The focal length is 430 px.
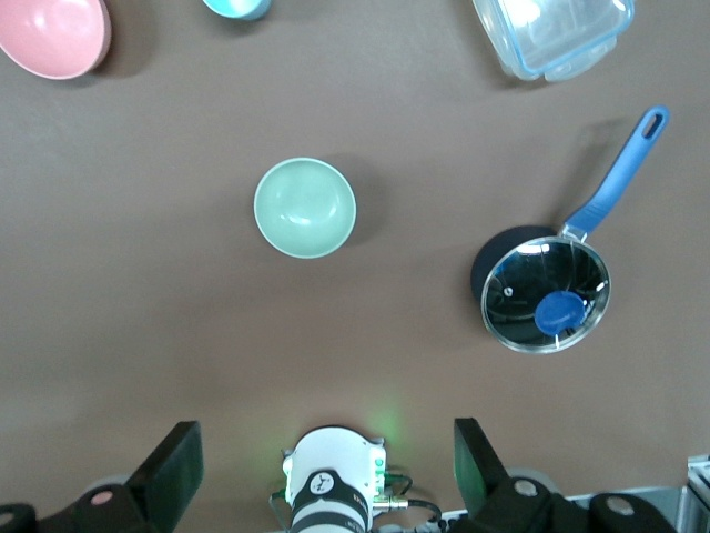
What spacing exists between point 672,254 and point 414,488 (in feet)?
1.952

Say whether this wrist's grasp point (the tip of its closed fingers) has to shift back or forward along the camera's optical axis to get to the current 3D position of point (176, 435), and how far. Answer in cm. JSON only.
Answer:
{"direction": "back", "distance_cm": 2.9}

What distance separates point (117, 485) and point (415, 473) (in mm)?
784

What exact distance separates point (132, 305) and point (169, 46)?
387 millimetres

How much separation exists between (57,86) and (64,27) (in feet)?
0.246

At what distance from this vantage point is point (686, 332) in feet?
2.235

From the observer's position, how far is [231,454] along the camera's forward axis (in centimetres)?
78.7

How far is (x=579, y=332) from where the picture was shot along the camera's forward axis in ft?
1.925

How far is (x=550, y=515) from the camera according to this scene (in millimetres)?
97

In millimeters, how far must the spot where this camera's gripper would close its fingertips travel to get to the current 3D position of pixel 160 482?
64

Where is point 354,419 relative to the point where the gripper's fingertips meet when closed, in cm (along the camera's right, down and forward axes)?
(0.6, 20.5, 59.0)

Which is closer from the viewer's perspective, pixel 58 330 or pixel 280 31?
pixel 280 31

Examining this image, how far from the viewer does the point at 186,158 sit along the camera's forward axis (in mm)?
595

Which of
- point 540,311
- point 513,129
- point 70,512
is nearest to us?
point 70,512

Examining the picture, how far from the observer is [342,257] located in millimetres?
645

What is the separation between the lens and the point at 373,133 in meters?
0.580

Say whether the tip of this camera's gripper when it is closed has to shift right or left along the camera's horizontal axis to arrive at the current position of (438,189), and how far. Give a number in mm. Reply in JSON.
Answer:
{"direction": "right", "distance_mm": 125}

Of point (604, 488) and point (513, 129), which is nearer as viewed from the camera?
point (513, 129)

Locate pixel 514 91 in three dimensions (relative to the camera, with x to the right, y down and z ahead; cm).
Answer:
(20.5, -23.1, 55.7)

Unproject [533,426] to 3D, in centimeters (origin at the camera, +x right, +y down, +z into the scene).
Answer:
(31.1, 28.1, 75.5)

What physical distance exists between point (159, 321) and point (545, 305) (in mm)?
575

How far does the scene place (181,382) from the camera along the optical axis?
28.75 inches

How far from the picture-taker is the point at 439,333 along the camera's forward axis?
0.689m

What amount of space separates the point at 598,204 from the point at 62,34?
699mm

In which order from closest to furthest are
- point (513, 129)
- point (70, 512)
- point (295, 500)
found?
1. point (70, 512)
2. point (513, 129)
3. point (295, 500)

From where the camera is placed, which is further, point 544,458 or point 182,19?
point 544,458

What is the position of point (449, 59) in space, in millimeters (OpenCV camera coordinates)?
(118, -266, 544)
